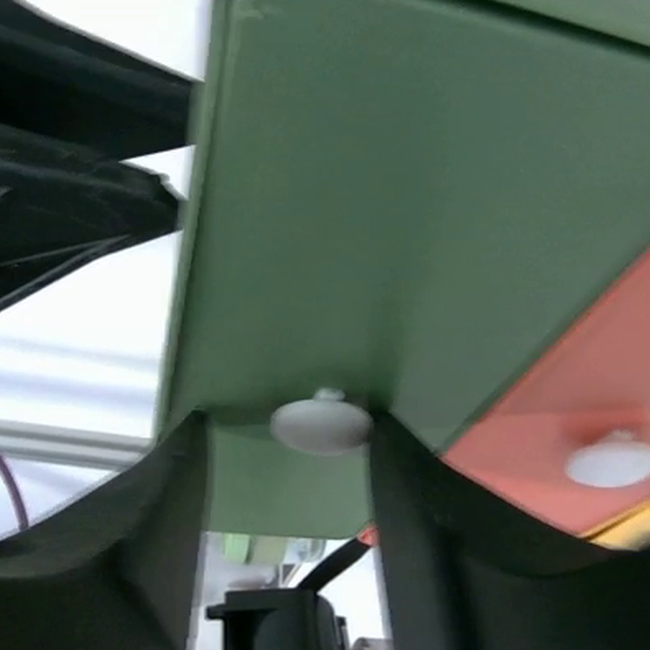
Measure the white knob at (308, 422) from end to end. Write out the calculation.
Real size ≈ 2.2 cm
Endpoints: (270, 422), (372, 422)
Apparent size = 372 - 270 = 102 px
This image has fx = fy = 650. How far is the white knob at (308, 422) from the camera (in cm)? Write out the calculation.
Distance from the camera = focal length × real size / apparent size = 650 × 2.2 / 102 = 14.0 cm
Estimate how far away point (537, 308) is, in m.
0.114
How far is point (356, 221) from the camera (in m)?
0.098
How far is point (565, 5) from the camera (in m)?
0.072
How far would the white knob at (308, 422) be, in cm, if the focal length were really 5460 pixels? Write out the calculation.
Distance from the camera = focal length × real size / apparent size = 5460 × 2.2 / 102 = 117.8 cm
